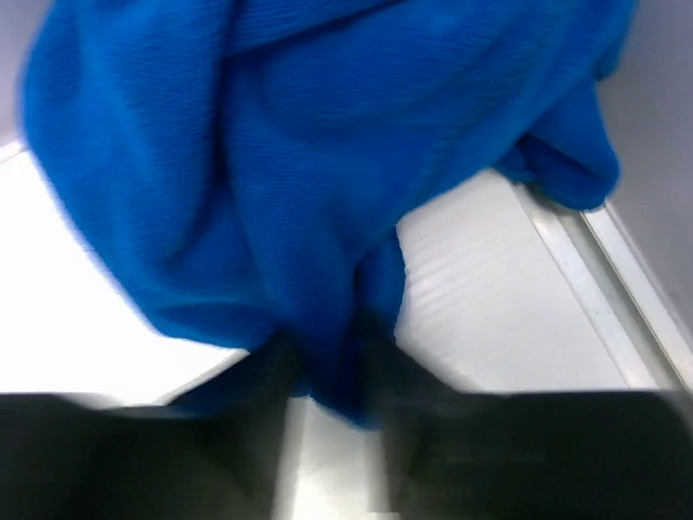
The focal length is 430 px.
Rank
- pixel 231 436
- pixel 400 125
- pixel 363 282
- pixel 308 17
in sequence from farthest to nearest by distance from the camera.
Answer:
pixel 363 282
pixel 400 125
pixel 308 17
pixel 231 436

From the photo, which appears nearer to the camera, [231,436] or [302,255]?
[231,436]

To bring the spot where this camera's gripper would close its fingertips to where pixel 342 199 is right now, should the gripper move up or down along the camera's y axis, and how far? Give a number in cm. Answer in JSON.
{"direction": "up", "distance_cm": 3.6}

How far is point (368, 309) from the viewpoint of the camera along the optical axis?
5.46 inches

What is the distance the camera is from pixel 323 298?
12.2 centimetres

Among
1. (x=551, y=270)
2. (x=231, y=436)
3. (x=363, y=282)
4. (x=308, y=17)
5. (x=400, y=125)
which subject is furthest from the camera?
(x=551, y=270)

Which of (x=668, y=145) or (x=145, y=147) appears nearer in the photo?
(x=145, y=147)

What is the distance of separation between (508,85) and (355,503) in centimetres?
15.2

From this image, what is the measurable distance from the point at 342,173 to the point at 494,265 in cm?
8.0

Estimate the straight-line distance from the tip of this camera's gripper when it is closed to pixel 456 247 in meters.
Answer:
0.056

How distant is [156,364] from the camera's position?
0.544ft

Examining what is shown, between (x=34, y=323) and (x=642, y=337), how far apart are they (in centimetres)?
23.8

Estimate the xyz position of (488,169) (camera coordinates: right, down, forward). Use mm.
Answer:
(55, -37, 169)

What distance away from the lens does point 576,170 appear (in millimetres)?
155

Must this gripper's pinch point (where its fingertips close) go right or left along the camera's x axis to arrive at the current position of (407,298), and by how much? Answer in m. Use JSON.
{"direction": "right", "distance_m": 0.028}

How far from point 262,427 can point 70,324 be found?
144 mm

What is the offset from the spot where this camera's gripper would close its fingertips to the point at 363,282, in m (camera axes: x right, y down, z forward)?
(0.010, -0.013, -0.007)

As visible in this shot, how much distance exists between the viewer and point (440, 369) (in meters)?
0.164

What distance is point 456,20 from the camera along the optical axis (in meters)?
0.099

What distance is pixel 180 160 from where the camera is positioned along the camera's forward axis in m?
0.097

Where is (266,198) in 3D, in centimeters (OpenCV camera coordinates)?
(-2.1, -1.6, 10.9)

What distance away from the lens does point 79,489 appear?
1.18 inches

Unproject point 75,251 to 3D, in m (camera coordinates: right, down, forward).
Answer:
(-0.110, -0.005, 0.170)

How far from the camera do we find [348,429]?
16.4 centimetres

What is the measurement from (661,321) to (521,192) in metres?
0.073

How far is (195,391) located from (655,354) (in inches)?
6.61

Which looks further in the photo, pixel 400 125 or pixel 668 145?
pixel 668 145
